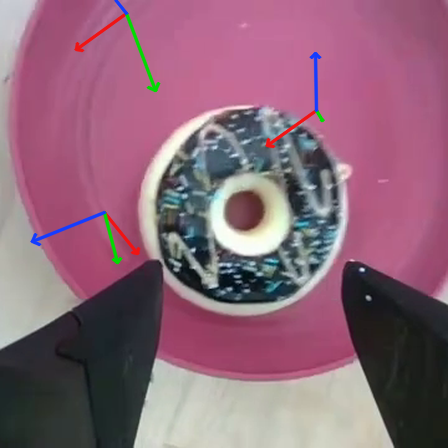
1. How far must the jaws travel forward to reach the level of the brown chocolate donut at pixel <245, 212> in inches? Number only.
2.1
